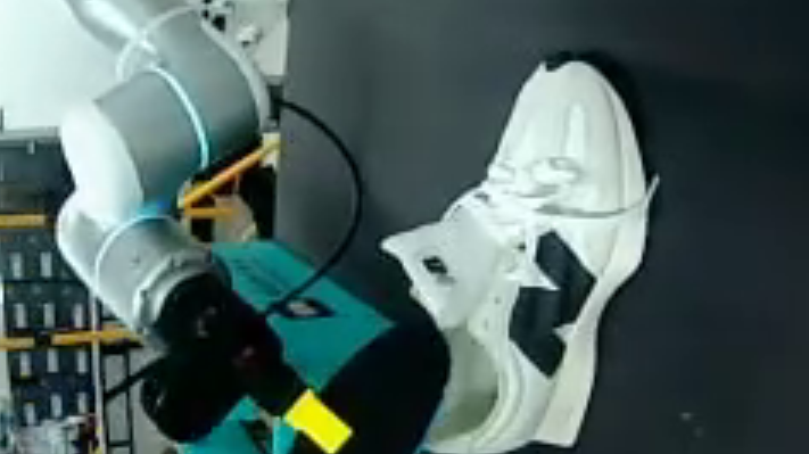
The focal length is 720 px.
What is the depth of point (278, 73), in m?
2.846
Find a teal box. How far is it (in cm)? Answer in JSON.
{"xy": [325, 325], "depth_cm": 71.0}
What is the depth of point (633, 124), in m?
0.462
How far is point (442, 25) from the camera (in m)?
0.640
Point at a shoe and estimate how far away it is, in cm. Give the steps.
Location: (523, 264)
Edge pixels: (439, 451), (581, 63)
Size in pixels = √((581 − 439)² + (451 − 63)²) = 413 px
True size ≈ 28.0 cm
Distance = focal length × true size ÷ size in pixels = 720 × 28.0 ÷ 413 = 48.8 cm
